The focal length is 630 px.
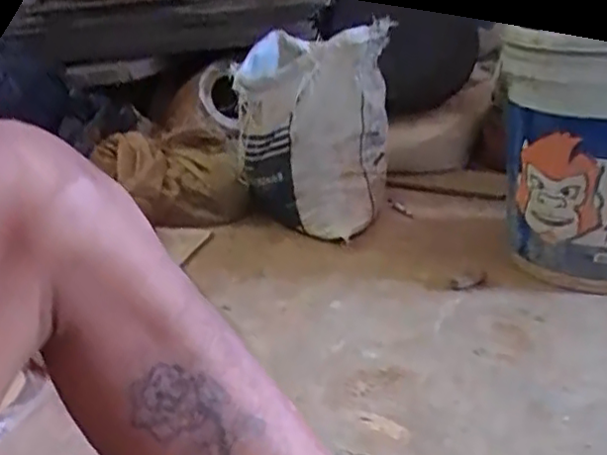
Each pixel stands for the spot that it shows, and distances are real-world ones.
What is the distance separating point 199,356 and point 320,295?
0.652 m

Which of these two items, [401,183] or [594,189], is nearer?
[594,189]

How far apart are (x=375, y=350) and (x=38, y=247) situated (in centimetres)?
58.0

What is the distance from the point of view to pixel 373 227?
3.698 feet

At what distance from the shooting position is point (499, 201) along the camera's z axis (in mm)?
1150

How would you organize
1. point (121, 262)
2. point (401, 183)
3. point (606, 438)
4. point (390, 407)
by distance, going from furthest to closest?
point (401, 183)
point (390, 407)
point (606, 438)
point (121, 262)

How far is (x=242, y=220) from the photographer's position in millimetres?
1199

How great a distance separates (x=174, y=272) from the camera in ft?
1.277

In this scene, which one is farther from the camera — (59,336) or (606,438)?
(606,438)

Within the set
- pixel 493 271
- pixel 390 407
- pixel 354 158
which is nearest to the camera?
pixel 390 407

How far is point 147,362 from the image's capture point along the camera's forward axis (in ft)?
1.192

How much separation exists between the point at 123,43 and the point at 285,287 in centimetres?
84.9

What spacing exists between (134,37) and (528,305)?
1.105 m

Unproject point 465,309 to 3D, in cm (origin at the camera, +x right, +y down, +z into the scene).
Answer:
(23.0, 11.6, 89.8)

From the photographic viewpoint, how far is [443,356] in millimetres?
823

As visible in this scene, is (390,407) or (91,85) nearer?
(390,407)

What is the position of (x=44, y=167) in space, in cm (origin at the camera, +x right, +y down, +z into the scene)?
(-14.5, -3.3, 35.4)

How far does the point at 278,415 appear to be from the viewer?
1.245 feet

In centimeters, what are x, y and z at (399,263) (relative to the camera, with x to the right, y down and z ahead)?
(15.6, 5.9, 103.0)

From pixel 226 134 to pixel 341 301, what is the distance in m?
0.582

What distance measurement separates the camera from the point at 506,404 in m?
0.733

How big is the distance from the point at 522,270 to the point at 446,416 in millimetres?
344

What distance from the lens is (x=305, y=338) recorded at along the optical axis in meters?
0.877
